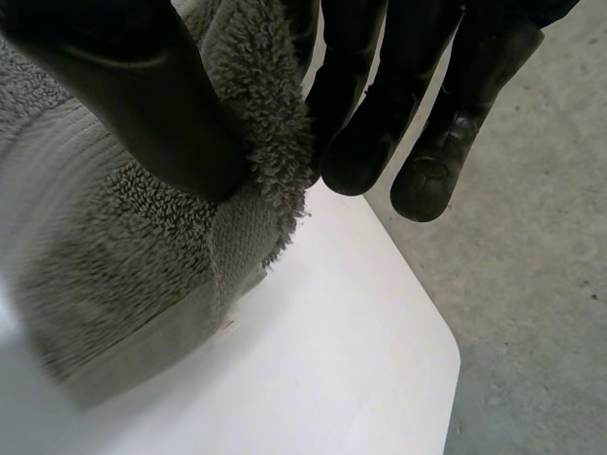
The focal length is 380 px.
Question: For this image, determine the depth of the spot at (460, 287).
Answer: Roughly 24.6 in.

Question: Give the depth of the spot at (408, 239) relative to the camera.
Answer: Roughly 25.4 in.

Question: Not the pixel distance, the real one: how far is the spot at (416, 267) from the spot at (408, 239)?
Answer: Roughly 2.0 in.

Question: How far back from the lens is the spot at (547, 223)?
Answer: Roughly 21.4 in.

